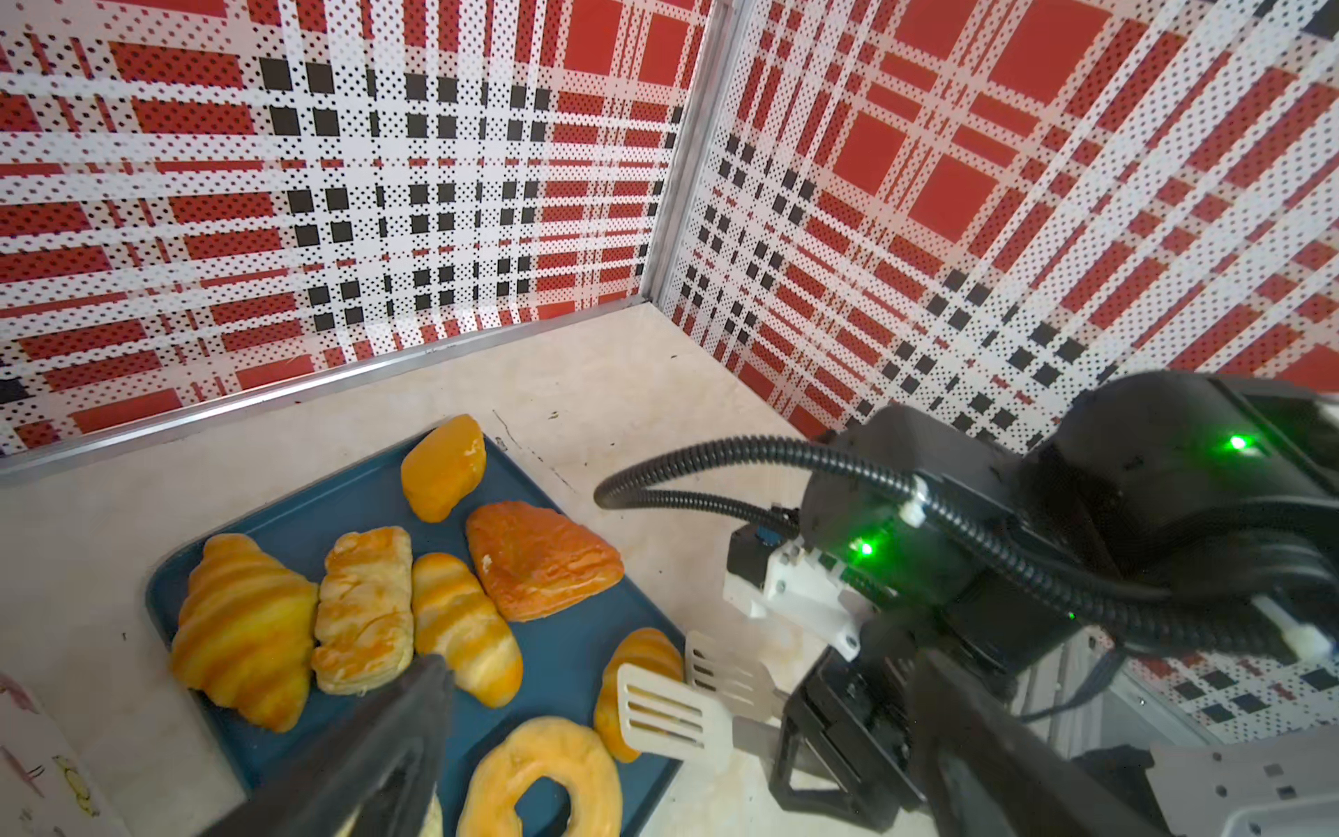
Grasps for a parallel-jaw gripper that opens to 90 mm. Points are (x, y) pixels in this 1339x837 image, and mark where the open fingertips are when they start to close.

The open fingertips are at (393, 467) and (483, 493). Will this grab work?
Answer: Yes

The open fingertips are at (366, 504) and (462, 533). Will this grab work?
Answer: No

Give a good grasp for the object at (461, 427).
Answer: [[402, 449], [489, 488]]

